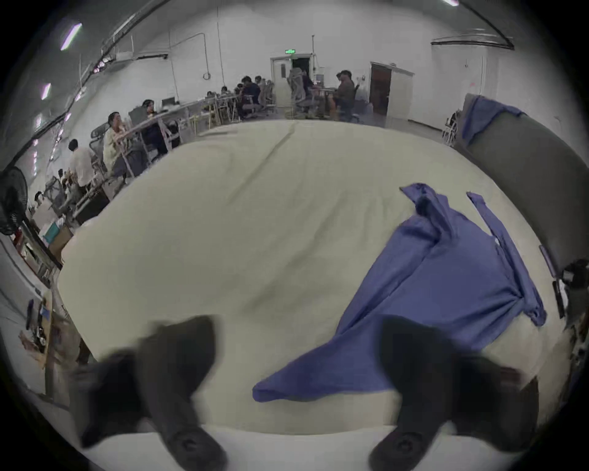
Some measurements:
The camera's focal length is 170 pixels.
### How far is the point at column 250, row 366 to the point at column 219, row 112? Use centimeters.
The distance is about 560.9 centimeters.

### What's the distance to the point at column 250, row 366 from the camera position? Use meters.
Depth: 0.168 meters.

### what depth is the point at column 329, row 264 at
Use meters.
It's 0.265 meters away.

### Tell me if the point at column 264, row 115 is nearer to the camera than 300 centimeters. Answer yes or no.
no

